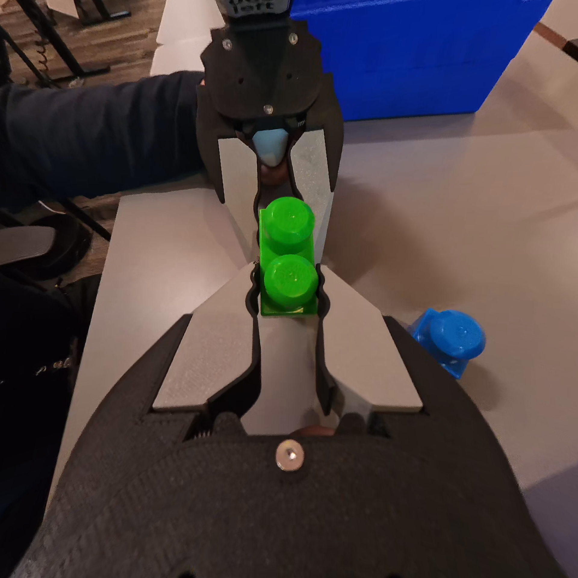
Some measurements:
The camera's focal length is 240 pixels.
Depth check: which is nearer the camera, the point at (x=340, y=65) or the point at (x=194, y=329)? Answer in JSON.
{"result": "point at (x=194, y=329)"}
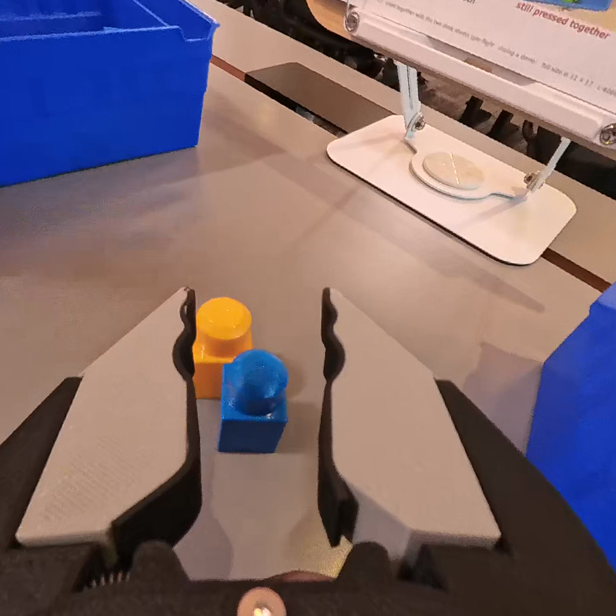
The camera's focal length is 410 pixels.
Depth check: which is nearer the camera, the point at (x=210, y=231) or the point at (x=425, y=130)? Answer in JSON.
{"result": "point at (x=210, y=231)"}
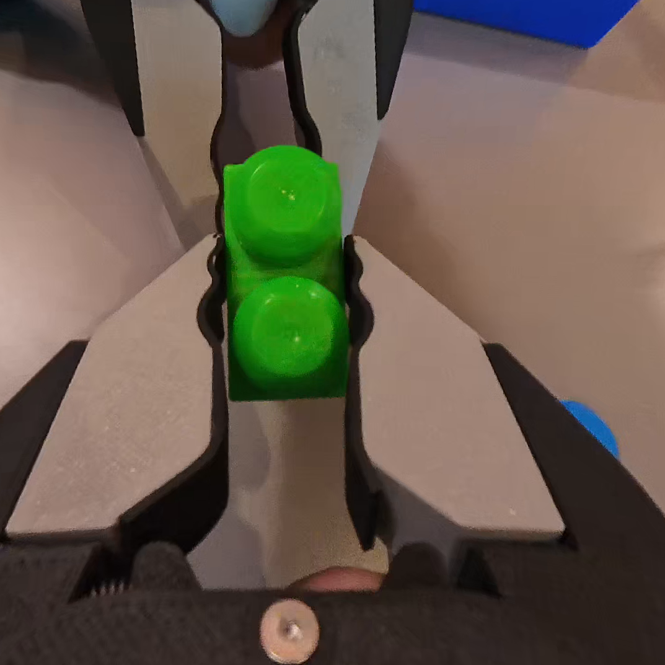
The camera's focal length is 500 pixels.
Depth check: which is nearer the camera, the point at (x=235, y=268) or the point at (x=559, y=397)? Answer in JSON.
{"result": "point at (x=235, y=268)"}
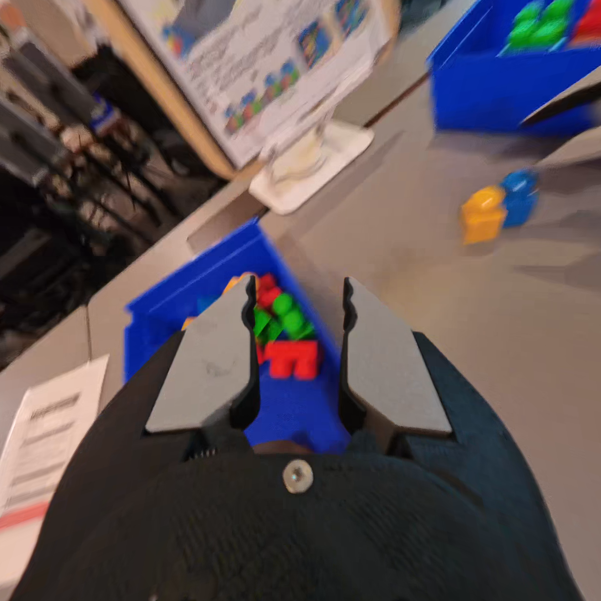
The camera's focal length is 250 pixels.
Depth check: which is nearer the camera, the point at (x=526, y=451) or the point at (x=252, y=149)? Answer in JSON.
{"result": "point at (x=526, y=451)"}
